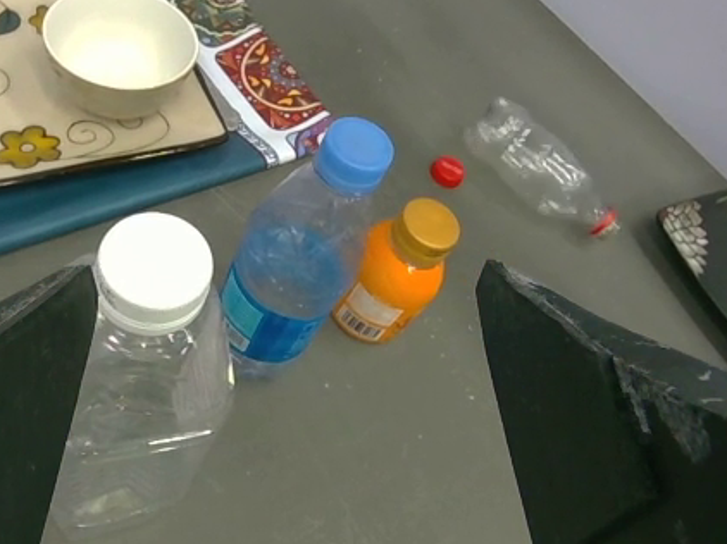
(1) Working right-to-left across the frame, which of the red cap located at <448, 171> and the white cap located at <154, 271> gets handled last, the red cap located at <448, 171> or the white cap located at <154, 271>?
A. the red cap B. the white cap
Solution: B
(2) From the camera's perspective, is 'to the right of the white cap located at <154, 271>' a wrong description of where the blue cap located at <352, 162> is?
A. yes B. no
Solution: B
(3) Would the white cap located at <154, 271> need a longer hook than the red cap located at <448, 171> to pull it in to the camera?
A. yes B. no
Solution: B
